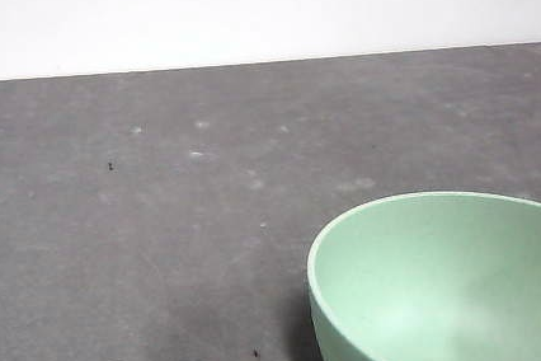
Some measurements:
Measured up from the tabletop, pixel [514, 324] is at 0.021 m.
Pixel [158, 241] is 0.000 m above the tabletop.
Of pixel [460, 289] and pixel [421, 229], pixel [460, 289] is lower.
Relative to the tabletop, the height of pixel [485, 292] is 0.029 m.
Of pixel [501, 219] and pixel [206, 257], pixel [206, 257] is lower.
